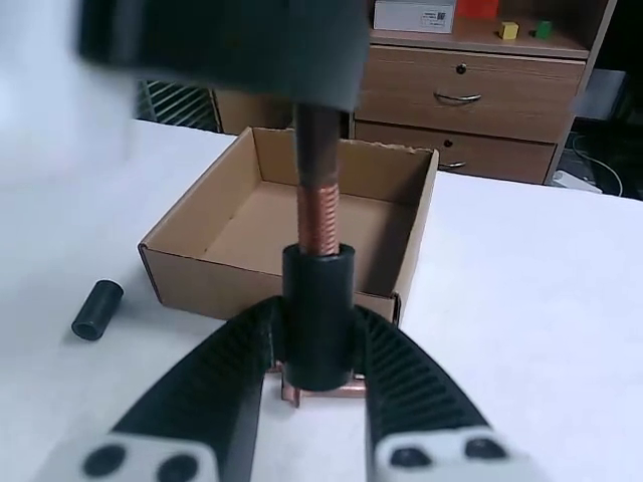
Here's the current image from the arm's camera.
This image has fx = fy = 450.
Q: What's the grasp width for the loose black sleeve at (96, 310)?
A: Roughly 1.8 centimeters.
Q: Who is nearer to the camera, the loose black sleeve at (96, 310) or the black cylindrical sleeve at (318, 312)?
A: The black cylindrical sleeve.
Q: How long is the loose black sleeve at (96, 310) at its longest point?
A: Roughly 3.8 centimeters.
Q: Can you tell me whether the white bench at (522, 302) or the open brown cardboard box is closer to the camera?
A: The open brown cardboard box.
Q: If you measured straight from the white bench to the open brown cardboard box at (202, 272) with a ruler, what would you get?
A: Roughly 20.6 centimeters.
